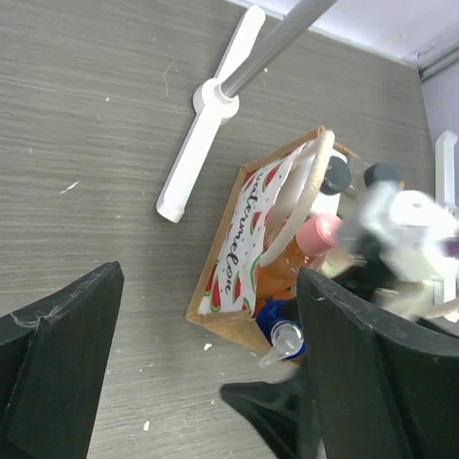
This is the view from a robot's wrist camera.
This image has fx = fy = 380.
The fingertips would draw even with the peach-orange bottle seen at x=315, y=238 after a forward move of 10.6 cm.
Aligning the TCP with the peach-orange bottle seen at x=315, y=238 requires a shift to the right.
